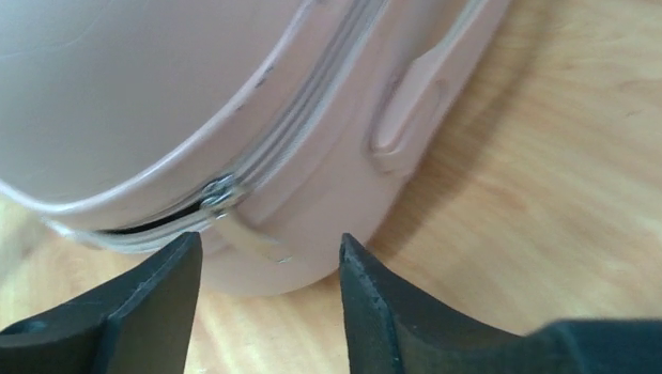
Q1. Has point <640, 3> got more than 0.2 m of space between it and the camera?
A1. yes

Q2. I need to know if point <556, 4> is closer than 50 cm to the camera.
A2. yes

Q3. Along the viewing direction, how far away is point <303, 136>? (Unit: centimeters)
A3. approximately 16.2 cm

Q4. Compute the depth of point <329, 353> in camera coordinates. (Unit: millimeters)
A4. approximately 244 mm

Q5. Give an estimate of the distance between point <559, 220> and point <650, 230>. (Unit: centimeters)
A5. approximately 3.3 cm

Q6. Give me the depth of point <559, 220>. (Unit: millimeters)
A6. approximately 224 mm

